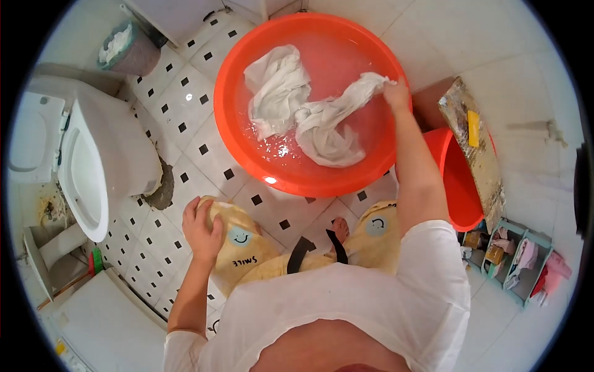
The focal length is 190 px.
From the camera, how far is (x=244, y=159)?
57.6 centimetres

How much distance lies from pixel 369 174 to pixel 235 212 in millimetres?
494

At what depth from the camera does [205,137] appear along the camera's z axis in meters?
0.684

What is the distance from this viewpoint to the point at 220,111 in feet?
1.757

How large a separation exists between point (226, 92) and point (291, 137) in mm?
274

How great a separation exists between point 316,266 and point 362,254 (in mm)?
117

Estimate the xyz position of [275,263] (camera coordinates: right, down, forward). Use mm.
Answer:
(-53, 166, 406)

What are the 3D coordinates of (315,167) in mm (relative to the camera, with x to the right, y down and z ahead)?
(56, -78, 654)

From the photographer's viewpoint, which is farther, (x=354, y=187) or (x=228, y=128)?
(x=354, y=187)

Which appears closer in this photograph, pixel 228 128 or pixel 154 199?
pixel 228 128

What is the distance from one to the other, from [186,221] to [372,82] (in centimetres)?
70.0

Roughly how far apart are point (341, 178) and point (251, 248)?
1.275ft

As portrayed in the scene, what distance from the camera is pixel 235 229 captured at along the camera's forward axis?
41.2cm

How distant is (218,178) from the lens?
0.711 metres

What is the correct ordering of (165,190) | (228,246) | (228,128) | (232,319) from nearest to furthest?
(232,319) < (228,246) < (228,128) < (165,190)

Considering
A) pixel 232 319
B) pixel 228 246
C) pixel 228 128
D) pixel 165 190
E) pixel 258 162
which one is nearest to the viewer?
pixel 232 319

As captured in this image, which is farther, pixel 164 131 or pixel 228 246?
pixel 164 131

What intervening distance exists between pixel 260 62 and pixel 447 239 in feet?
2.429

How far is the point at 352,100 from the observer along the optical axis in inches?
23.09

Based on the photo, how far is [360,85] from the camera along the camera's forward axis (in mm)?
572

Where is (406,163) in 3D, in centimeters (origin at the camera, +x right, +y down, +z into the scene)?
(20.2, -5.0, 31.6)

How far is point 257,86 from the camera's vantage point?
1.977 feet

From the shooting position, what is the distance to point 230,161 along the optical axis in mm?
710
